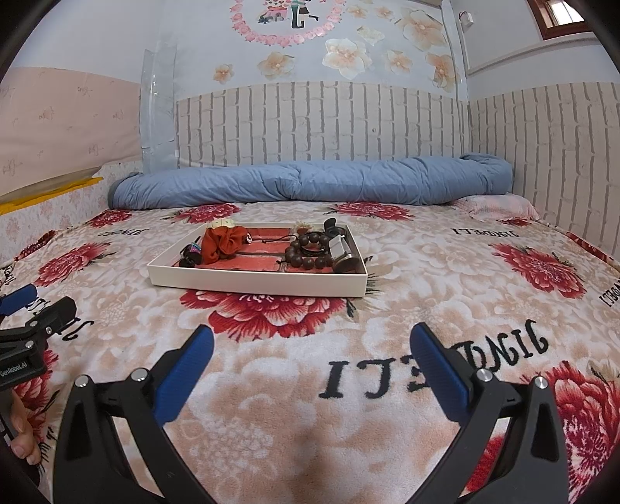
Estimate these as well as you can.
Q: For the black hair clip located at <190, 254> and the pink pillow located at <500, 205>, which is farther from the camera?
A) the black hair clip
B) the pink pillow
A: B
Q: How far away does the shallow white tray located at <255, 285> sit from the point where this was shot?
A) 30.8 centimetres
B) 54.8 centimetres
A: A
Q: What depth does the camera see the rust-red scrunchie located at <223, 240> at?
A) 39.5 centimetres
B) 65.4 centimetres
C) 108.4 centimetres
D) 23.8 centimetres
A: A
